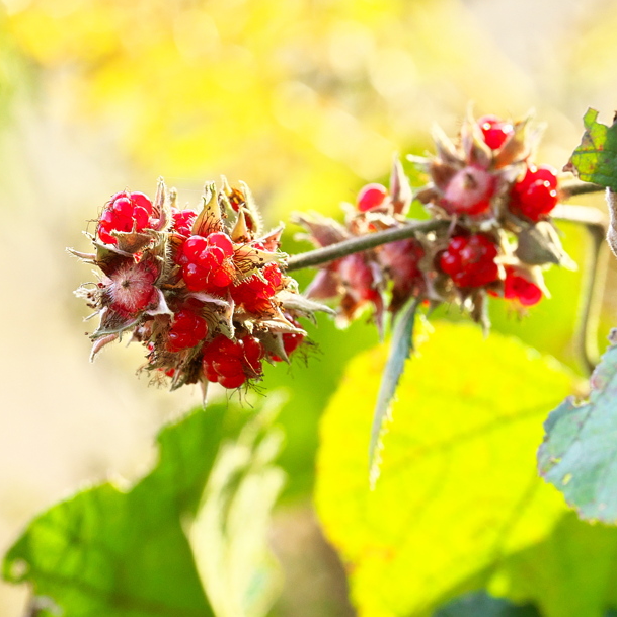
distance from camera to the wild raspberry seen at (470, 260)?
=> 225 mm
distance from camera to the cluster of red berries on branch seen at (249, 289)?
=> 211 mm
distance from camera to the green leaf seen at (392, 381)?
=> 218 mm
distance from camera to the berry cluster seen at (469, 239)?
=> 227 mm
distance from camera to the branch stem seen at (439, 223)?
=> 227 mm
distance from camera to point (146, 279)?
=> 206 mm
